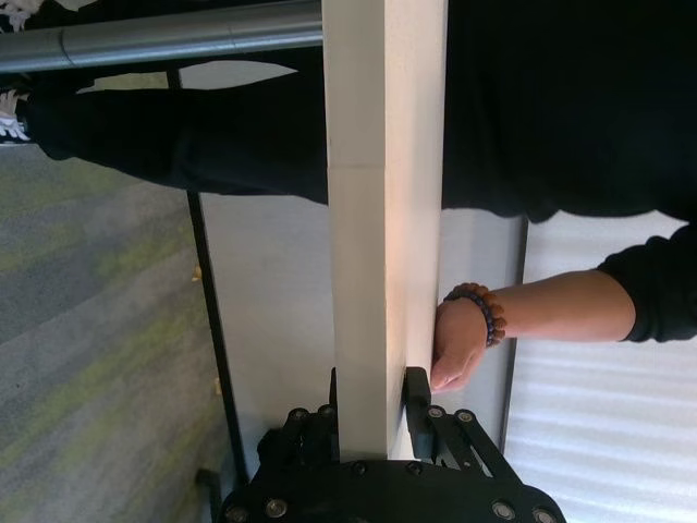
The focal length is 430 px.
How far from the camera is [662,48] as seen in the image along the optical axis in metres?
0.36

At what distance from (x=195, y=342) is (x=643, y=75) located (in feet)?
4.41

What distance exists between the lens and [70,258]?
36.65 inches

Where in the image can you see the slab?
(381,218)

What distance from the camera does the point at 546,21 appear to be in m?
0.40

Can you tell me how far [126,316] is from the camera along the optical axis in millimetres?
1101

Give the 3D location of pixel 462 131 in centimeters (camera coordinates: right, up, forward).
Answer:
(12.1, 14.0, 45.4)

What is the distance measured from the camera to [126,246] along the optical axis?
109.1 cm

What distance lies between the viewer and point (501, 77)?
16.63 inches

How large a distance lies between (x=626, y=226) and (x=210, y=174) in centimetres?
100.1

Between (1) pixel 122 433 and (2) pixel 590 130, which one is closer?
(2) pixel 590 130

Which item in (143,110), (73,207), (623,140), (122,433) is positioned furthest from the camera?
(122,433)

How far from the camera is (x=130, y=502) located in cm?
114.0

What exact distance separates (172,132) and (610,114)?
54.2 cm

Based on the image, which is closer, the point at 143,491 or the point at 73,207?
the point at 73,207

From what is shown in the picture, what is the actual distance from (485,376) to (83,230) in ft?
3.81

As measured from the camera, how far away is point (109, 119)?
2.096ft

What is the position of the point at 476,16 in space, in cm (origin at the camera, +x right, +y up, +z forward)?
(12.7, 24.5, 42.2)
